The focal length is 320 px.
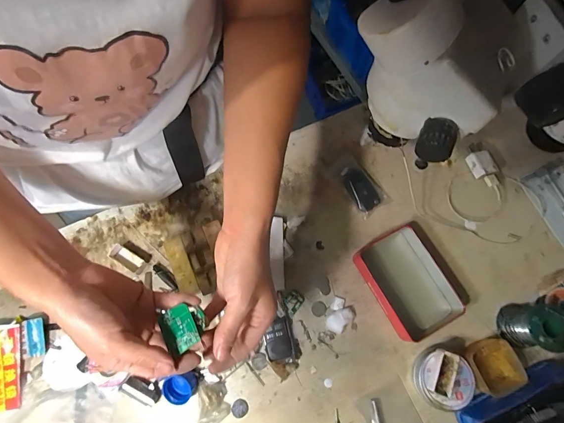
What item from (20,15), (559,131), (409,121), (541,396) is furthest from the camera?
(559,131)

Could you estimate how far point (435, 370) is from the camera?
1.243 feet

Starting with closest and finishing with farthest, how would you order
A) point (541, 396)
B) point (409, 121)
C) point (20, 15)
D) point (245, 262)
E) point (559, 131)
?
point (20, 15), point (245, 262), point (409, 121), point (541, 396), point (559, 131)

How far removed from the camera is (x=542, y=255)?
0.462 meters

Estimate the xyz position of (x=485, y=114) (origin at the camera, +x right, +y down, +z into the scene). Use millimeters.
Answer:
(165, -79, 265)

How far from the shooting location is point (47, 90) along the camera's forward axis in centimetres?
17.4

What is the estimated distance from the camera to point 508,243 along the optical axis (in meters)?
0.467

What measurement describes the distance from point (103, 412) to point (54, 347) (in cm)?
10.1

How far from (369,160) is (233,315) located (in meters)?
0.338

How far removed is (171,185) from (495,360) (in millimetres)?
464

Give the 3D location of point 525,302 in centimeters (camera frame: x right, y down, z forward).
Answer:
(32.8, 12.3, 44.2)

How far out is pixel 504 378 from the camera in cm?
40.5

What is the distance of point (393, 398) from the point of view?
1.300 feet

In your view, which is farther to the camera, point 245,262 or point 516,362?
point 516,362

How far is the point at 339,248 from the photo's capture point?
45.3cm

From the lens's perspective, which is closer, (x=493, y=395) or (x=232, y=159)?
(x=232, y=159)

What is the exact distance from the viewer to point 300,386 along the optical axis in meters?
0.394

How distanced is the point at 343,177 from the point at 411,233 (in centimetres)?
12.1

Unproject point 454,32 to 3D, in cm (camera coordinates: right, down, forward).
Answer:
(12.8, -13.3, 24.1)

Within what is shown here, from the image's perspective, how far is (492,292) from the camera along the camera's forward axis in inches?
17.59

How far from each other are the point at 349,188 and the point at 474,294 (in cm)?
22.1

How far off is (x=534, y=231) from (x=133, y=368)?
1.779ft

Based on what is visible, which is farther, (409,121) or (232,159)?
(409,121)
